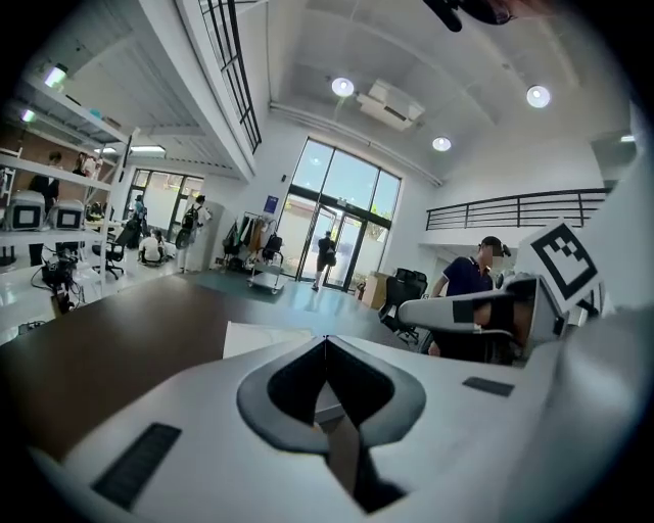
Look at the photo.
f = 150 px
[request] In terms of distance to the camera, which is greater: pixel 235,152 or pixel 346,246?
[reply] pixel 346,246
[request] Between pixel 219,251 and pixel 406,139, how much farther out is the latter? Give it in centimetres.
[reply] about 63 centimetres
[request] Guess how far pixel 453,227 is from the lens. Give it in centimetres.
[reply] about 394 centimetres
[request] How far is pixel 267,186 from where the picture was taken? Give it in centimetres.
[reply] about 380 centimetres
